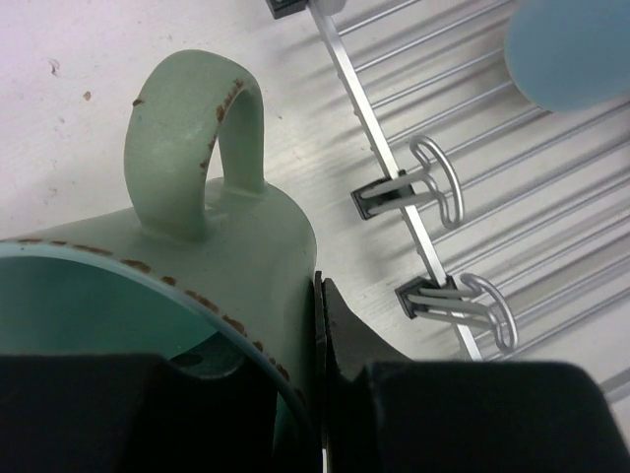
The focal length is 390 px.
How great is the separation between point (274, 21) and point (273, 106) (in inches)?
2.36

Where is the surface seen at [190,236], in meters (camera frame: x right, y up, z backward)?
(-0.028, 0.001, -0.082)

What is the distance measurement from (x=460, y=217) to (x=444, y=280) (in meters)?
0.063

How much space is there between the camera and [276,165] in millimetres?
277

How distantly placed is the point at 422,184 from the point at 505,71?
0.351 feet

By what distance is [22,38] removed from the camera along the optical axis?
255mm

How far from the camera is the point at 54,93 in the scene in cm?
25.9

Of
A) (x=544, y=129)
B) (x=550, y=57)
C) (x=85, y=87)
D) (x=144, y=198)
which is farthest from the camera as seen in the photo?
(x=544, y=129)

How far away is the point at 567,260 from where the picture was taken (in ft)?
1.001

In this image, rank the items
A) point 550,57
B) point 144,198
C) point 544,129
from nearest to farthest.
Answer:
point 144,198 < point 550,57 < point 544,129

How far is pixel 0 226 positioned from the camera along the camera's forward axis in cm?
26.2

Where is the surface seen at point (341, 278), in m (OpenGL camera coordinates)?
(0.015, -0.029, -0.288)

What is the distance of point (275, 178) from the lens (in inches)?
10.94

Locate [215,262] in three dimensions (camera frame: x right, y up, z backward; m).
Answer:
(-0.022, -0.005, -0.080)

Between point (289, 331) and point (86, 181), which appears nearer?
point (289, 331)

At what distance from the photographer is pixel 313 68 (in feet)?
0.902

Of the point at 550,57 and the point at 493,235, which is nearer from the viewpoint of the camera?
the point at 550,57

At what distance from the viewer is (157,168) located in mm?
72

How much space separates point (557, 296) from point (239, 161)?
0.291 metres

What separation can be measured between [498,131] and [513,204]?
0.057 m

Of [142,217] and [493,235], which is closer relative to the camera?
[142,217]

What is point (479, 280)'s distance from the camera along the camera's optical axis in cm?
17.5

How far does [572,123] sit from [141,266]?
0.338 meters
